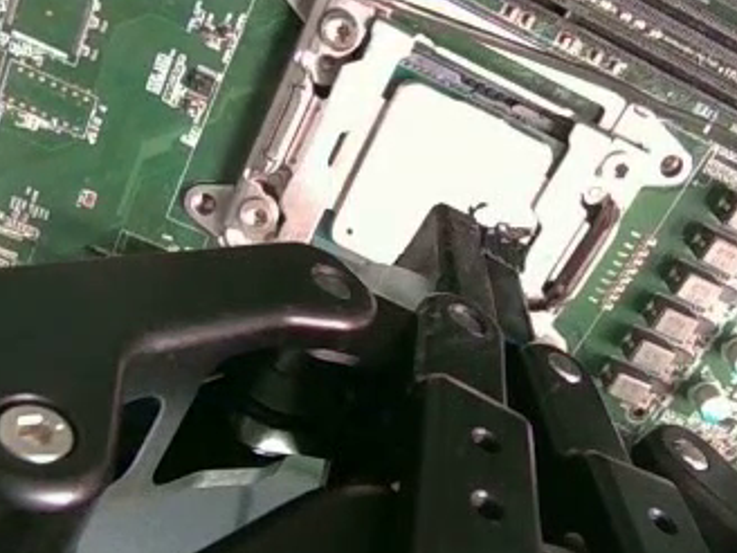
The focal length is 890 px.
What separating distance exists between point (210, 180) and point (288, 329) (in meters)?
0.11

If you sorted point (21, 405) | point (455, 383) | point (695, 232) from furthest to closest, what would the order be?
point (695, 232), point (455, 383), point (21, 405)

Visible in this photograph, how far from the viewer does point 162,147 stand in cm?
20.6

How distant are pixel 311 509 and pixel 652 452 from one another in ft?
0.18

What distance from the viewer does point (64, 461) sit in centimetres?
7.1

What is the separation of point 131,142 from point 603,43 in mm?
107

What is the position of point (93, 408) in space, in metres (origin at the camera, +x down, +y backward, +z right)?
(0.011, -0.078, -0.024)

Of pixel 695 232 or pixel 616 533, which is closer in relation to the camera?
pixel 616 533

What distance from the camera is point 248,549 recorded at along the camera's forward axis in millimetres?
78

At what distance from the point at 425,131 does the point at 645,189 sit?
2.18 inches

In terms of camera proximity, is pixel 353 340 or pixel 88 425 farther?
pixel 353 340

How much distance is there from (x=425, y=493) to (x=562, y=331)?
14.9 centimetres

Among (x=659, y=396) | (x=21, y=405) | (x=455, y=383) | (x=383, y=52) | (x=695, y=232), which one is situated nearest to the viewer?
(x=21, y=405)

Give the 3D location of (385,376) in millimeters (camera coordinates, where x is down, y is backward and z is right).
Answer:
(13, -115, 2)

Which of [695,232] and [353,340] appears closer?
[353,340]

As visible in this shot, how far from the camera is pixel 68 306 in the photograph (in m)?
0.09

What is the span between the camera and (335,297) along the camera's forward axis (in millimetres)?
112

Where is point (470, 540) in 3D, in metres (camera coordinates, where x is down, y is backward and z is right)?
(0.024, -0.078, 0.009)

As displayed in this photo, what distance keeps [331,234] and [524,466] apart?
0.12 metres

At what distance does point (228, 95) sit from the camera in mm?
201

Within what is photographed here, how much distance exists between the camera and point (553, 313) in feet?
0.71

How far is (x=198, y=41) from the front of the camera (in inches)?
7.70

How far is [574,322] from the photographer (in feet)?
0.73
